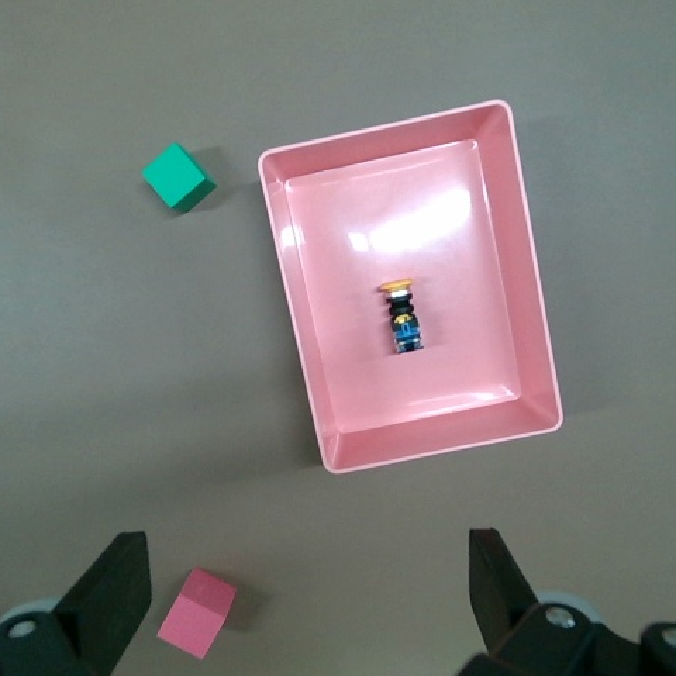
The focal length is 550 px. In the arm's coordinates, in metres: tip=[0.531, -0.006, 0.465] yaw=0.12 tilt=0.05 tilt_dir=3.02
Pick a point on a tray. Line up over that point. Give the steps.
Tray: pixel (385, 131)
Where the gripper would land: (351, 350)
Gap right in the picture ~ 0.036 m
Gap up in the picture ~ 0.218 m
Picture right, in the arm's axes = (cos(yaw), sin(yaw)) = (cos(0.12), sin(0.12)) = (0.993, 0.120)
Picture up, in the arm's axes = (-sin(yaw), cos(yaw)) = (-0.120, 0.993)
Move = gap right * picture right + gap up * picture up = 0.036 * (0.993, 0.120) + 0.218 * (-0.120, 0.993) = (0.010, 0.221) m
Goal = tip + move = (0.531, -0.006) + (0.010, 0.221) = (0.541, 0.215) m
Length of the move = sqrt(0.010**2 + 0.221**2) = 0.221 m
Lined up to begin with (within 0.02 m)? 0.221 >= 0.02, so no
